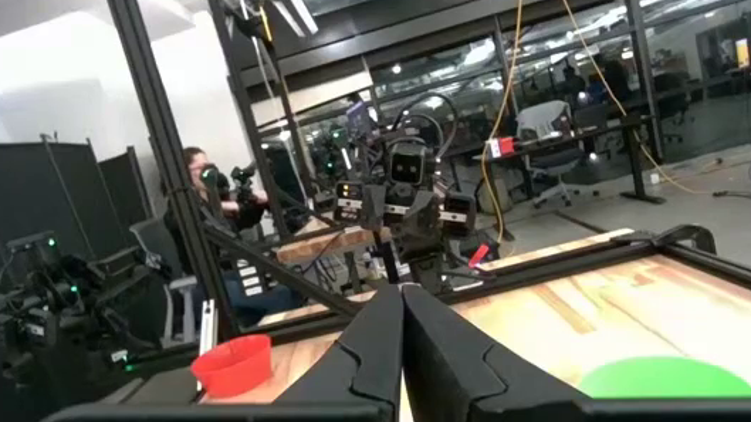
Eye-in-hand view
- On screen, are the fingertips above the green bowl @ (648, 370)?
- Yes
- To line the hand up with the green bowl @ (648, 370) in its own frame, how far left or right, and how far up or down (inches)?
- 8.9 inches right / 7.4 inches down
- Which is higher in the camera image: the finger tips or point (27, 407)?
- The finger tips
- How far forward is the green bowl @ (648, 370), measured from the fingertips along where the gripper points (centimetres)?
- Roughly 22.5 centimetres
